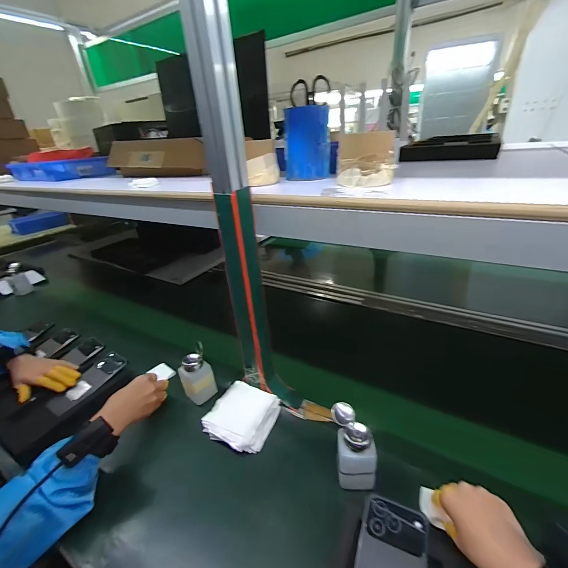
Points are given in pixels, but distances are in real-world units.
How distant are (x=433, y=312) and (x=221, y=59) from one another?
0.779m

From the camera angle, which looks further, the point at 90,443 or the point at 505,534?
the point at 90,443

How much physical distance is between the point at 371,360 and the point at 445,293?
2.803 feet

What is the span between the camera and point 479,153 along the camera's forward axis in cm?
68.6

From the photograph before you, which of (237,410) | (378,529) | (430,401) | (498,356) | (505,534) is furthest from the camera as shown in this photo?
(430,401)

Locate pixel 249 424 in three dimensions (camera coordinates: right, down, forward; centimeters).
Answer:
(-6.2, 25.2, 52.6)

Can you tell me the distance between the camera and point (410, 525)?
1.210 ft

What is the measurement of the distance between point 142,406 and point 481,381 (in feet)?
2.577

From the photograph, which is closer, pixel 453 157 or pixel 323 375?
pixel 453 157

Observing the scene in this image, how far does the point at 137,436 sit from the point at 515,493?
0.805 metres

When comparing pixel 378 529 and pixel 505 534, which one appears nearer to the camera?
pixel 505 534

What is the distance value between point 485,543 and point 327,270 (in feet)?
6.166

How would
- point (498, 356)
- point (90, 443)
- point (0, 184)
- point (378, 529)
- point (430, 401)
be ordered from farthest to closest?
point (0, 184)
point (430, 401)
point (498, 356)
point (90, 443)
point (378, 529)

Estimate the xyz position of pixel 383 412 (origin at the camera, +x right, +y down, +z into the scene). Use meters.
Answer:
(0.285, 0.369, 0.839)

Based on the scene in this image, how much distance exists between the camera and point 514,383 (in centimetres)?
69.0

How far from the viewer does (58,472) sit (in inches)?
16.49

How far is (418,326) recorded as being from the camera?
2.767 ft

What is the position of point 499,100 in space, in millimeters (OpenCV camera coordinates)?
(1512, -1289, 2060)

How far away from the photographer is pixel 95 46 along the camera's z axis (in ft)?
6.758

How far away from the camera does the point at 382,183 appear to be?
1.469 feet

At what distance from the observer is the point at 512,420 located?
0.682 m

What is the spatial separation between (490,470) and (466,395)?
0.536ft

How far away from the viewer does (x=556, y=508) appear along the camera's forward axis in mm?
583
